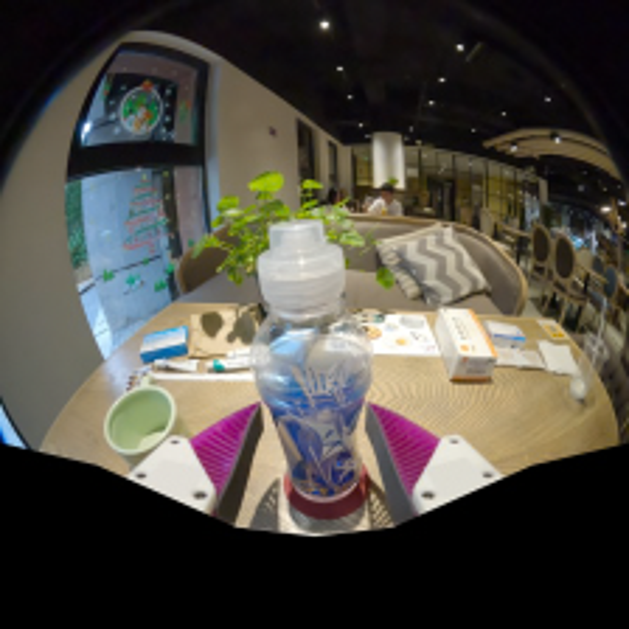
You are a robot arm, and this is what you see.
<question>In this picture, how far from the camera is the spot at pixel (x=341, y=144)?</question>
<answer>Depth: 197.7 in.</answer>
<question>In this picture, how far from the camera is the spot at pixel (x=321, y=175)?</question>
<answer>Depth: 167.5 in.</answer>
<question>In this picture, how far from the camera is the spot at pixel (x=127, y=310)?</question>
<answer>Depth: 40.5 in.</answer>
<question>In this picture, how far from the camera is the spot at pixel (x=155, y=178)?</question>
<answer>Depth: 41.2 in.</answer>
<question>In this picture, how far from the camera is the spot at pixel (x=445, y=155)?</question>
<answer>Depth: 173.7 in.</answer>
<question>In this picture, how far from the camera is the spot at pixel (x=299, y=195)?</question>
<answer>Depth: 131.5 in.</answer>
